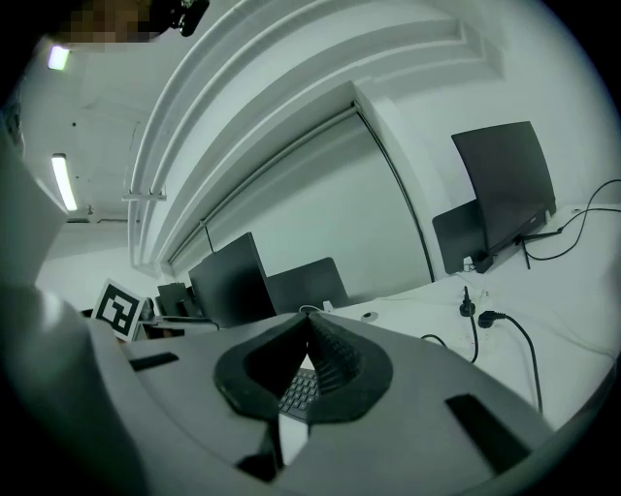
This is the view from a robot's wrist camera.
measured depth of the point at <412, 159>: 47.9 cm.
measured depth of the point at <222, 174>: 92.8 cm.
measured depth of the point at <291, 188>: 94.0 cm.
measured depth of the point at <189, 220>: 129.5 cm.
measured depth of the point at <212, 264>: 50.6 cm.
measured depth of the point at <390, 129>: 49.0 cm.
